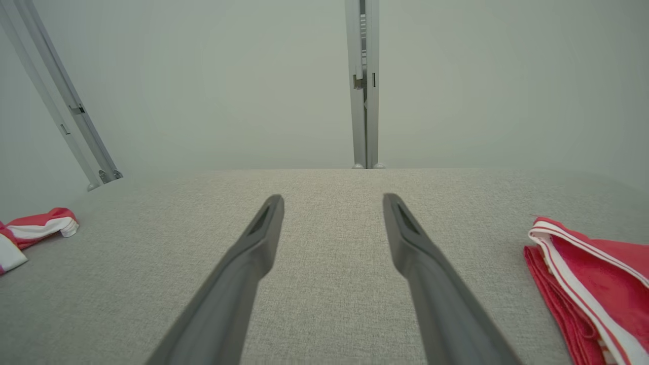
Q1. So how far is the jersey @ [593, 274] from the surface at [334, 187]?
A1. I'd say 30.9 centimeters.

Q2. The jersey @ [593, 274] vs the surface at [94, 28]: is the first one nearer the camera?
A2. Yes

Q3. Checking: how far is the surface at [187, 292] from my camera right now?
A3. Depth: 25.9 centimeters.

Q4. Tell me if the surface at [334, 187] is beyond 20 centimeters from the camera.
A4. Yes

